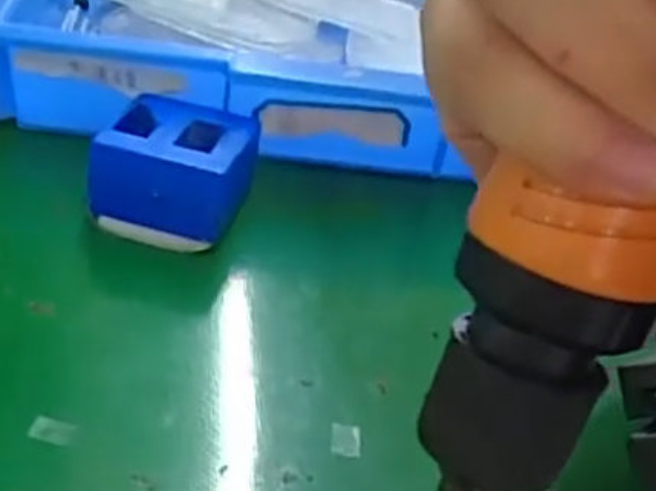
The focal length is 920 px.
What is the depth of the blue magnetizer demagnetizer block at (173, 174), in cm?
34.2
